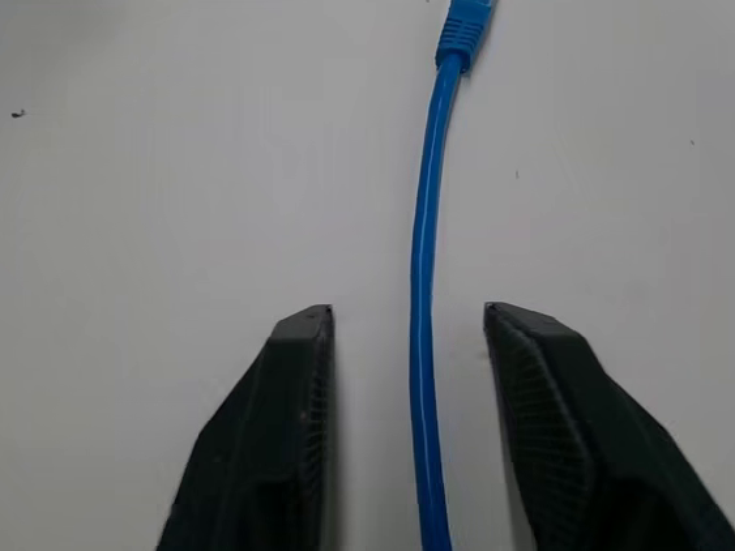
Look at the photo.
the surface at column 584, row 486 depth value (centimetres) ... 6.1
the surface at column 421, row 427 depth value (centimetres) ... 8.9
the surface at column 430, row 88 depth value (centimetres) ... 13.0
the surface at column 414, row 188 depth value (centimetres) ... 11.7
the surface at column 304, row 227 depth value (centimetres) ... 11.1
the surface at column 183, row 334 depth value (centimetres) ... 10.2
